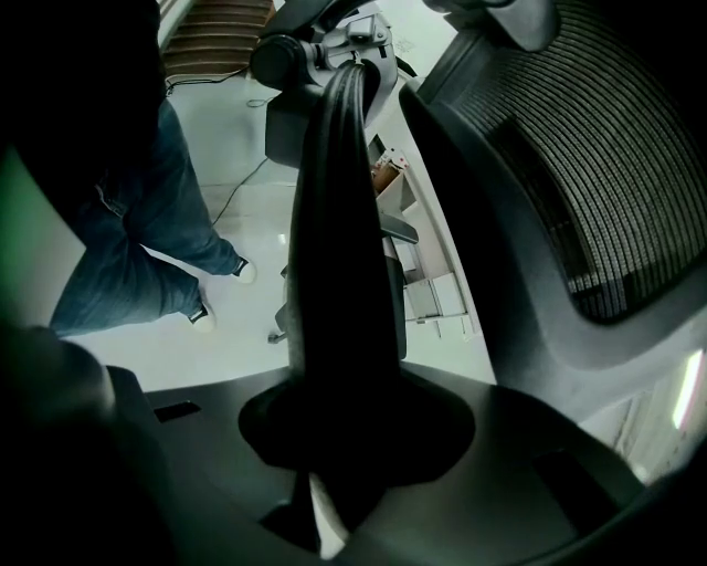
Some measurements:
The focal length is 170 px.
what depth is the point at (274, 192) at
Looks like 88.2cm.

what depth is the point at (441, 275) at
Looks like 79.1cm.

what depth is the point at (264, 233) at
Looks like 101.6cm.

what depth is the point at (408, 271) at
Looks like 114.5cm.

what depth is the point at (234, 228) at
Looks like 92.2cm.

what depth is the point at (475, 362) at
Looks like 175.1cm.

